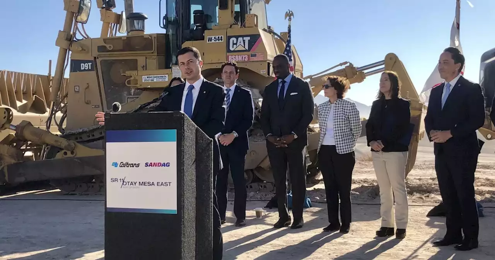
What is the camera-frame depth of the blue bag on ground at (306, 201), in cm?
638.7
